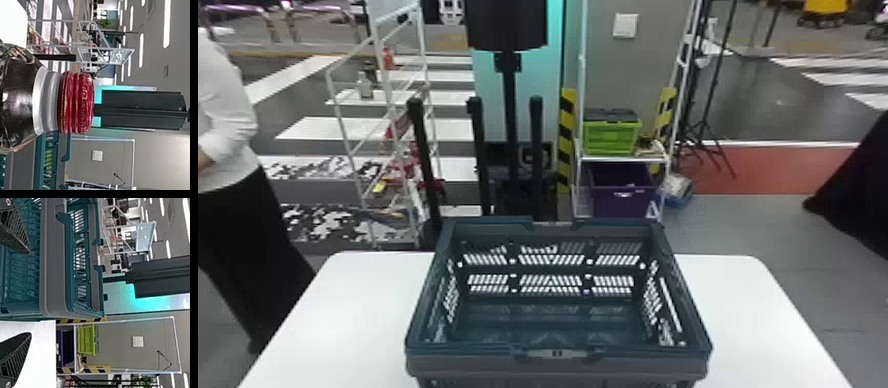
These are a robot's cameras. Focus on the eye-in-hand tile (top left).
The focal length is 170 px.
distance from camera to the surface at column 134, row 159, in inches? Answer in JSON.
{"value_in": 88.1}
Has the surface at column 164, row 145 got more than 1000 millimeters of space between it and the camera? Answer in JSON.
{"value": true}
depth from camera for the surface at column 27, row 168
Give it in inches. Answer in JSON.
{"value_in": 10.1}
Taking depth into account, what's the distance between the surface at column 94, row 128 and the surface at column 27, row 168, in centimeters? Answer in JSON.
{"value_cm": 205.2}
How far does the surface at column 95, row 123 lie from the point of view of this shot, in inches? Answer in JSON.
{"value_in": 89.6}
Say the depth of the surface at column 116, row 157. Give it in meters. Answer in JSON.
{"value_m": 2.260}
